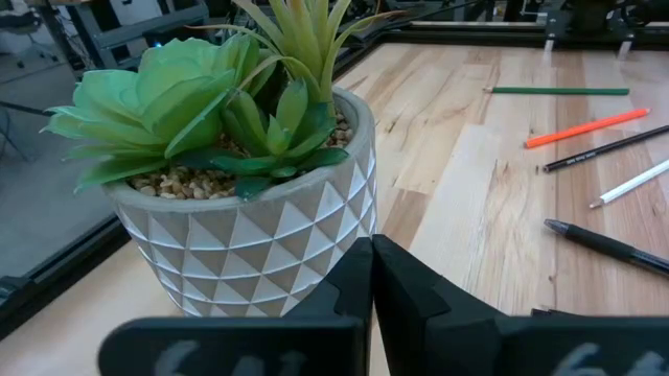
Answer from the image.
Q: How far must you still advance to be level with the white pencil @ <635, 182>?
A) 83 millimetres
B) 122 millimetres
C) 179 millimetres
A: C
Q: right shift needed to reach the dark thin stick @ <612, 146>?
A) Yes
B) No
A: A
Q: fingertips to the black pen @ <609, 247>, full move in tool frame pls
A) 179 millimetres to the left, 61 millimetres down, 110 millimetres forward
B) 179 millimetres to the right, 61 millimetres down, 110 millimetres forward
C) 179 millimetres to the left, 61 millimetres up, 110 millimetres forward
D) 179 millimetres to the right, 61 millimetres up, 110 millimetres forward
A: B
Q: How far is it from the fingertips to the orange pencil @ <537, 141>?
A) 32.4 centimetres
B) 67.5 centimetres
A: A
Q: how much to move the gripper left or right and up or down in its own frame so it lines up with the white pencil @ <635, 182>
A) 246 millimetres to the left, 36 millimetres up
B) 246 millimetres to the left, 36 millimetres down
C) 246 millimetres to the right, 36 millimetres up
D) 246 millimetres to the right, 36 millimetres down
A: D
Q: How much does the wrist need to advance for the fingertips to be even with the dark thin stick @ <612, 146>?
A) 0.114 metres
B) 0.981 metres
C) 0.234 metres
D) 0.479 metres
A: C
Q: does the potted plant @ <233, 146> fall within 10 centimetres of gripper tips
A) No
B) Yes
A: B
